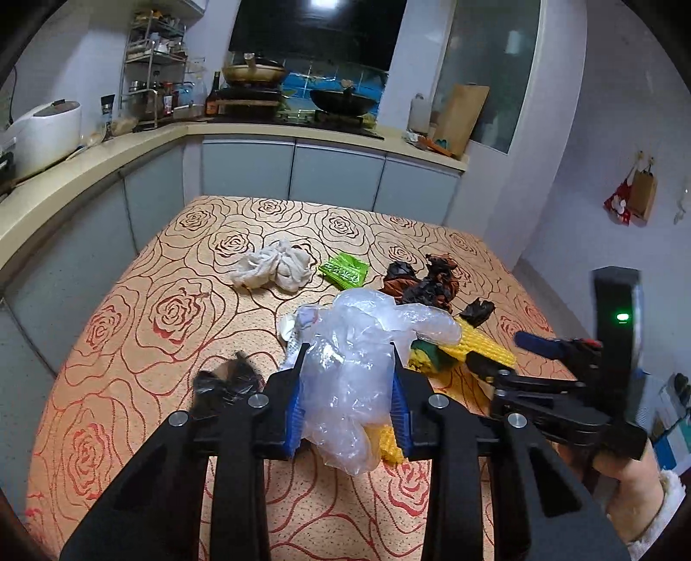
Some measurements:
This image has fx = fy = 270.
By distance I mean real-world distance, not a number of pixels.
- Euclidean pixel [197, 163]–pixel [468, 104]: 48 inches
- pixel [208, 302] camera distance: 10 inches
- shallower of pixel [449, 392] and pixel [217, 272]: pixel [449, 392]
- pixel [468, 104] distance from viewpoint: 37 inches
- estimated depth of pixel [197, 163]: 33 inches
